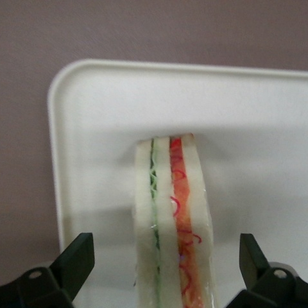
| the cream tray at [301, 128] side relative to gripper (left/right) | right |
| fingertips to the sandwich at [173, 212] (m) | 0.021 |
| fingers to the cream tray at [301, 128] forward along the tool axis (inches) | 2.6 |
